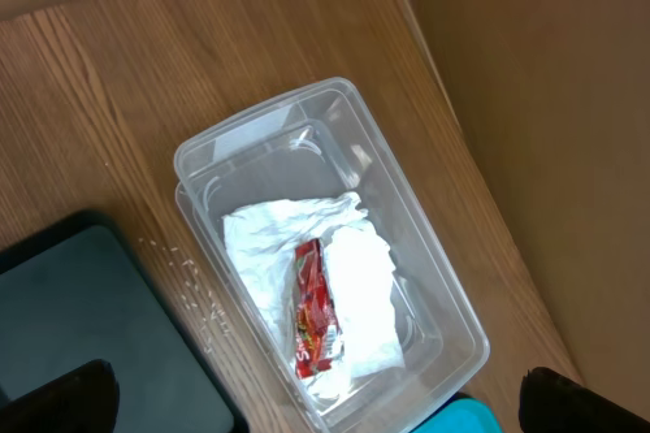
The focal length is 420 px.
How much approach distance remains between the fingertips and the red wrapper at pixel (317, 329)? 0.259 m.
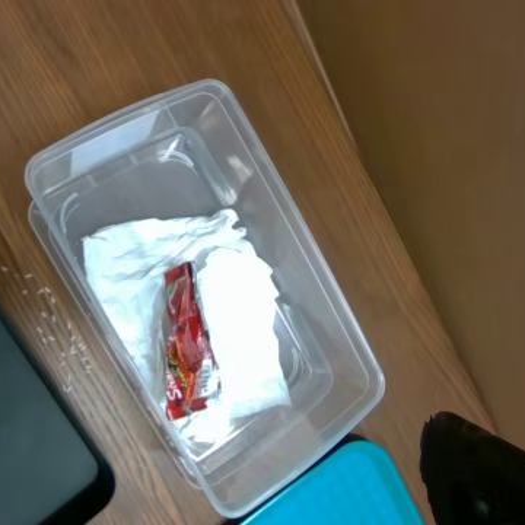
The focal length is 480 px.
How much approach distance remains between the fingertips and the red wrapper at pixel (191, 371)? 0.258 m.
